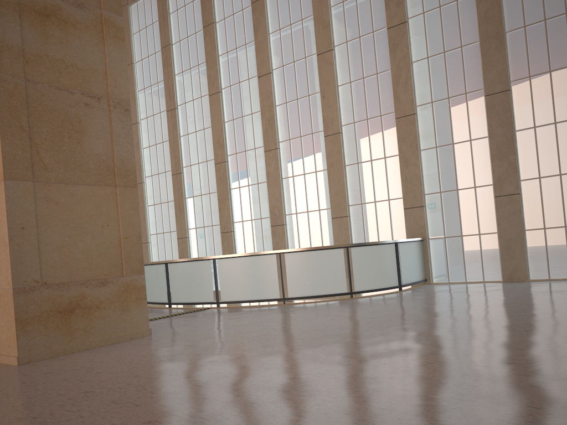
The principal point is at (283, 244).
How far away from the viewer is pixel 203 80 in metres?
25.3

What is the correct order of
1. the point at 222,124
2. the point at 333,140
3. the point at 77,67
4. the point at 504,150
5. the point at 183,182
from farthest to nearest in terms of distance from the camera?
the point at 183,182, the point at 222,124, the point at 333,140, the point at 504,150, the point at 77,67

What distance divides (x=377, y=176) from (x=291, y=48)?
7.27 meters

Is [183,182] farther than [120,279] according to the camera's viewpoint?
Yes

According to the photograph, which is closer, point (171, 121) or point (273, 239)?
point (273, 239)

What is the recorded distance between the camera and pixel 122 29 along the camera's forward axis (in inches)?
462

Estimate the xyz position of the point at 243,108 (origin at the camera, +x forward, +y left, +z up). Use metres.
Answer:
(23.72, 1.94, 6.61)

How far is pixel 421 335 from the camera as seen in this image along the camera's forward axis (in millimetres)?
8709

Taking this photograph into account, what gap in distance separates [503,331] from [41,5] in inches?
436

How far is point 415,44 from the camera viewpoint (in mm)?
18473

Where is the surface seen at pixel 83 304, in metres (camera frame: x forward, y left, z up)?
(10.36, 4.23, -1.26)

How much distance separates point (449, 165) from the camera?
58.6ft

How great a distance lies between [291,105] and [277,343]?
15254 millimetres

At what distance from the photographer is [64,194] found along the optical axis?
10.3 m

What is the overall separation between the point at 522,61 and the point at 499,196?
4.50 meters

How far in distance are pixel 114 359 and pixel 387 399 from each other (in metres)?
5.61

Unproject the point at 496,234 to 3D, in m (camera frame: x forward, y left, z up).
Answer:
(16.99, -7.38, 0.34)

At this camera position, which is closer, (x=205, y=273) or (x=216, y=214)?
(x=205, y=273)

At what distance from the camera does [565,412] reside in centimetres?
445

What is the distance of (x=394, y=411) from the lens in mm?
4869

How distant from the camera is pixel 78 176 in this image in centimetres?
1055

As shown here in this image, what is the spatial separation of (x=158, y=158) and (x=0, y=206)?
18.8 metres

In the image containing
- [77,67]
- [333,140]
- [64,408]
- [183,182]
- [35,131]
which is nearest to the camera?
[64,408]
